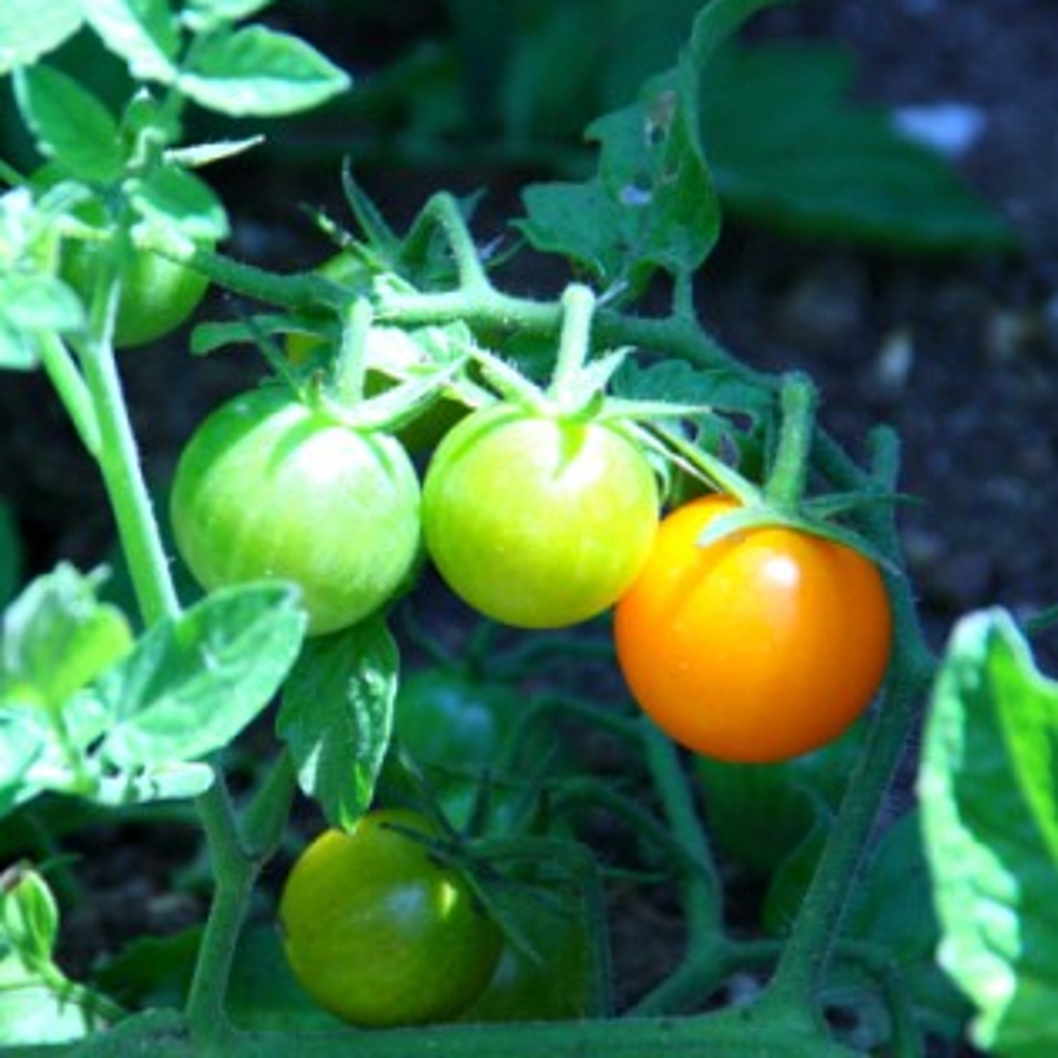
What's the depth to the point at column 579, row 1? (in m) 0.688 m
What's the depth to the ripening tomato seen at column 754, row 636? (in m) 0.415 m
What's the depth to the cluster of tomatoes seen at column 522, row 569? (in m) 0.408 m
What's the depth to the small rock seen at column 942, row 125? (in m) 0.710 m
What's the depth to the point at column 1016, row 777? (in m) 0.363 m
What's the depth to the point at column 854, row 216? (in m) 0.667 m
